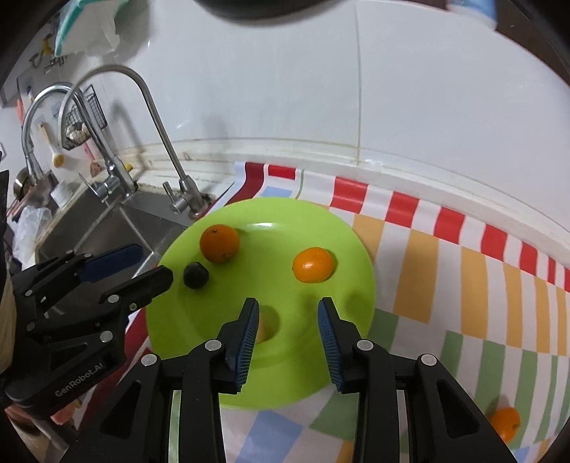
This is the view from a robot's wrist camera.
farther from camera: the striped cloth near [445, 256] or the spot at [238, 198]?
the spot at [238, 198]
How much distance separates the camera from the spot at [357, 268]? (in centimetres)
18.6 centimetres
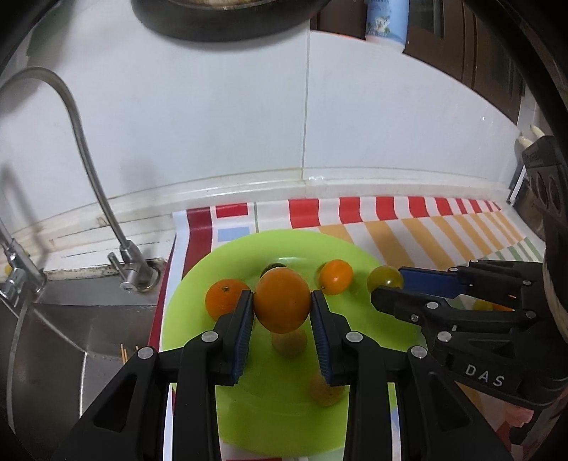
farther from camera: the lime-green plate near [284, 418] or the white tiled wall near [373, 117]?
the white tiled wall
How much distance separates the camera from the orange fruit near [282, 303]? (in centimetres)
10.6 centimetres
